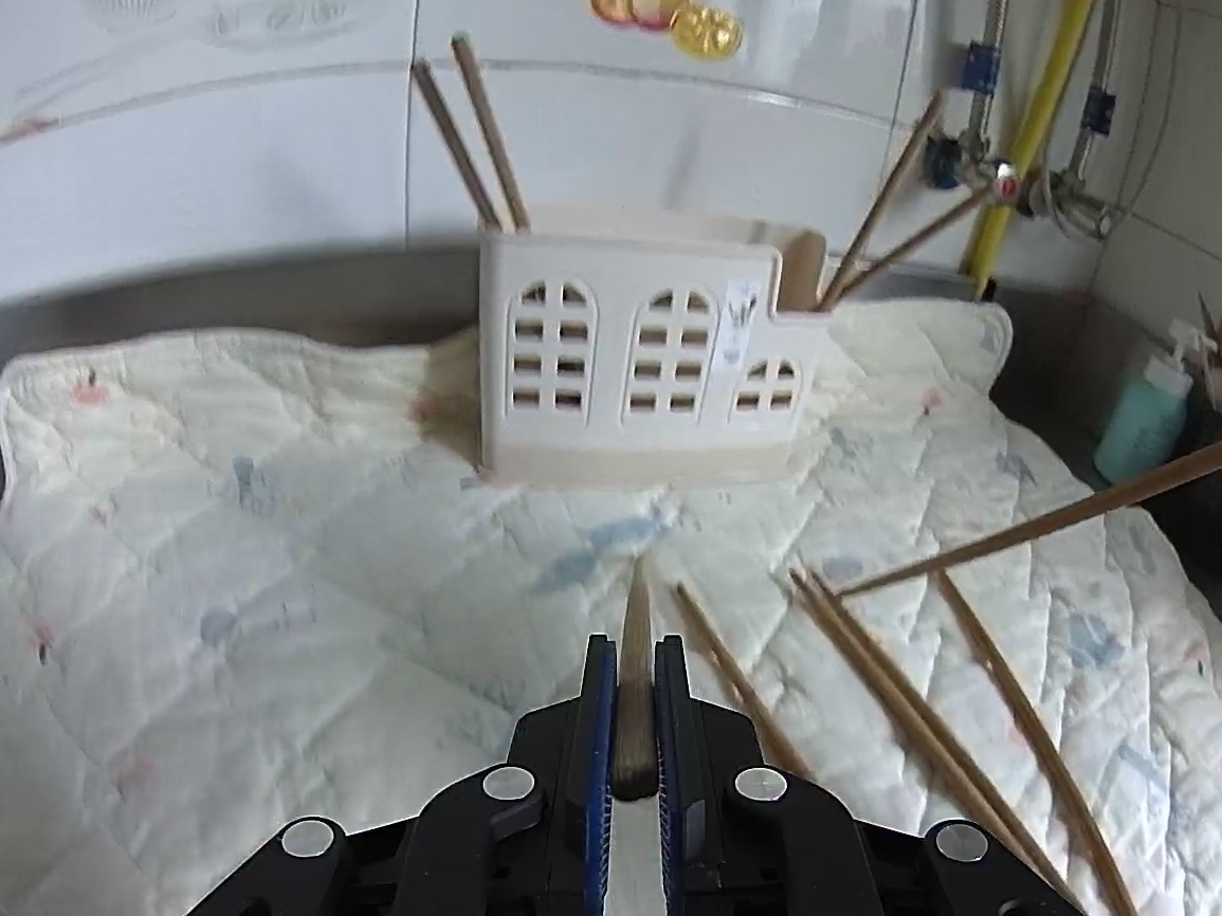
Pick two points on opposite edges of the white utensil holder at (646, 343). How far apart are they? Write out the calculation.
True size ≈ 15.7 cm
Edge pixels: (654, 209), (654, 482)
Size in the image = 482 - 209 = 273 px
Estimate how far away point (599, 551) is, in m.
0.322
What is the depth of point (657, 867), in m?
0.195
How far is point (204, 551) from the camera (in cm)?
27.8
